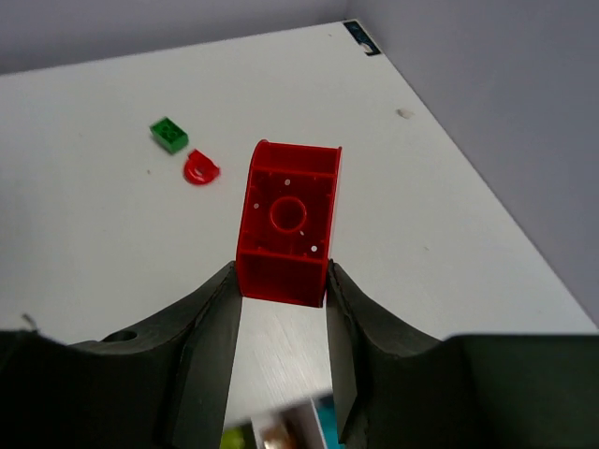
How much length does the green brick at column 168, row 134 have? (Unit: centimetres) ~5.4cm
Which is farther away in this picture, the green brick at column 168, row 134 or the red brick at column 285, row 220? The green brick
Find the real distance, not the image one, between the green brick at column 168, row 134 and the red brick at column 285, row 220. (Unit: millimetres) ~452mm
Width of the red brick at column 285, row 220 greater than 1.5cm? Yes
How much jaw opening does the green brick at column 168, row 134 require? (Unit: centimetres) ~3.8cm
